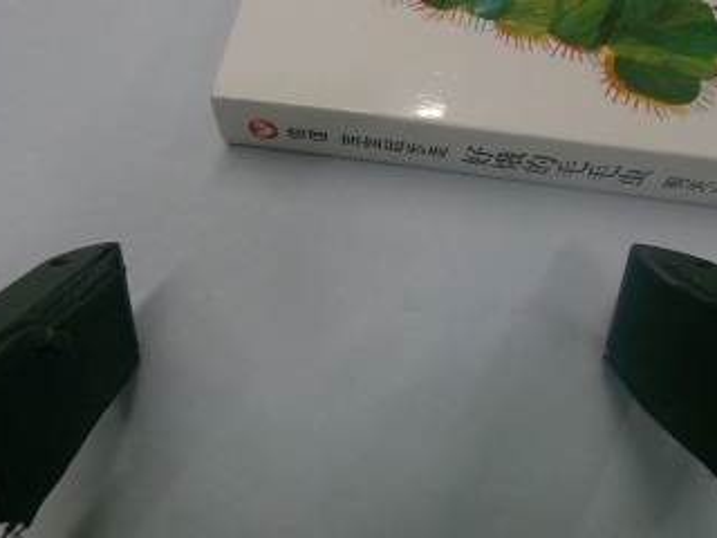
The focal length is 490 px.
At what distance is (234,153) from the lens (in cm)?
11.2

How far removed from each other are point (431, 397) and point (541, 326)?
27 mm

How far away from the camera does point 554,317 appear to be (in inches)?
3.96

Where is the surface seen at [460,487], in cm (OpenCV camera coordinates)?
(1.8, 3.9, 8.7)

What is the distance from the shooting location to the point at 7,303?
0.062m

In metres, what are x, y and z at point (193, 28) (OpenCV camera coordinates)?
(-0.044, -0.064, 0.128)

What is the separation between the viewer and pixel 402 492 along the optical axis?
8.6cm

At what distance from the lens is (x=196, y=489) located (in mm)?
85

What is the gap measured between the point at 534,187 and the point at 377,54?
46 millimetres

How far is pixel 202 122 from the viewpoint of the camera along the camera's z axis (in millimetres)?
116

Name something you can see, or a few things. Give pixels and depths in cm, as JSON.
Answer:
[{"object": "book", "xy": [541, 101], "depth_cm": 10.3}]

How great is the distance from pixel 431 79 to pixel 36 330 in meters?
0.086

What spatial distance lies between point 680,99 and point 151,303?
119 millimetres

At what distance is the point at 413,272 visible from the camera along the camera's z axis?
0.338 ft

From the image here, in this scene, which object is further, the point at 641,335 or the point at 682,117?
the point at 682,117

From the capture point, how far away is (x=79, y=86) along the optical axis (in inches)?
4.66

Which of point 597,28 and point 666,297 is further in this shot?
point 597,28
